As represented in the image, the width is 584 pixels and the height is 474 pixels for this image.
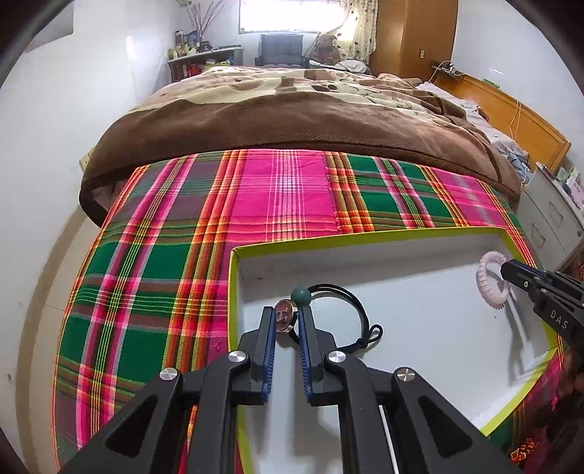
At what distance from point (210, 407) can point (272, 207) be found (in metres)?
0.174

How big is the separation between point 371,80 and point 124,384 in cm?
143.4

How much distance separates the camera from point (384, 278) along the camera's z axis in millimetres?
155

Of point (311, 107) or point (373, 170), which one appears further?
point (311, 107)

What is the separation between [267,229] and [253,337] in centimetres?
10.7

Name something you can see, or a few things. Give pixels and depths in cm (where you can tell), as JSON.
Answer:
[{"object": "round copper charm", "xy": [285, 316], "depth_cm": 13.0}, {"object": "green bead", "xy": [300, 296], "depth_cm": 13.7}, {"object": "black cord", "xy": [350, 295]}, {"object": "pink coil band", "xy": [485, 282]}, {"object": "plaid cloth", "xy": [153, 263], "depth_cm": 15.8}]

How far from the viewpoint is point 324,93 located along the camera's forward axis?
0.612 m

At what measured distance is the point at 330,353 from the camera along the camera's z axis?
0.075m

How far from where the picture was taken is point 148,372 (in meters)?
0.108

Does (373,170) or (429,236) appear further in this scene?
(373,170)

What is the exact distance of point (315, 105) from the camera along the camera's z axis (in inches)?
22.03

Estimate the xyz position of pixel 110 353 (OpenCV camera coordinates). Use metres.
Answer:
(-0.127, 0.070, 0.110)

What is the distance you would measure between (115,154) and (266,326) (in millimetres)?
652

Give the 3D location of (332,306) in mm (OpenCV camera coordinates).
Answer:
(28, 33, 143)

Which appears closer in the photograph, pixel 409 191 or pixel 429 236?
pixel 429 236

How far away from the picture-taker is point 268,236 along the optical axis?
180mm

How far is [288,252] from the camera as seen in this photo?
0.457 ft

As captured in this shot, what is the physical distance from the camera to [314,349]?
79 millimetres
